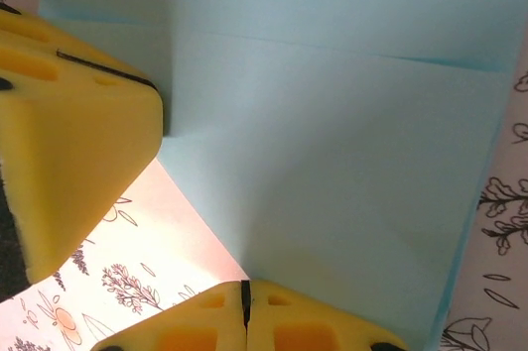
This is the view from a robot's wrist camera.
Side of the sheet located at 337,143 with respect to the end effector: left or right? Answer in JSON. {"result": "right"}
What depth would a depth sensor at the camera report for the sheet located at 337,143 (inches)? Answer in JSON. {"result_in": 2.8}
